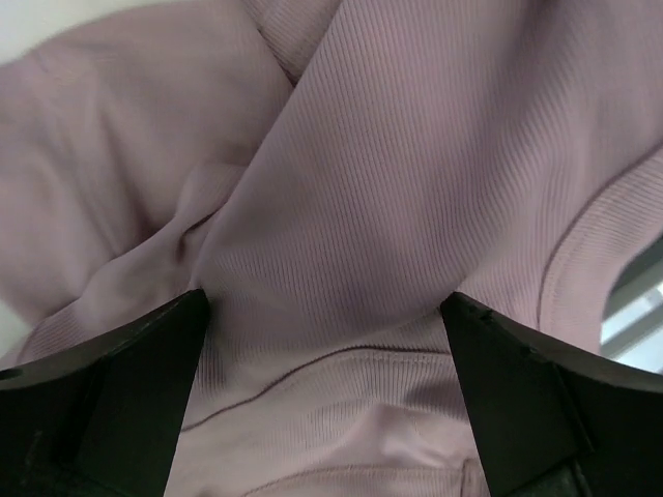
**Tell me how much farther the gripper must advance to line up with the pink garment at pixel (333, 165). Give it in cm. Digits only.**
2.0

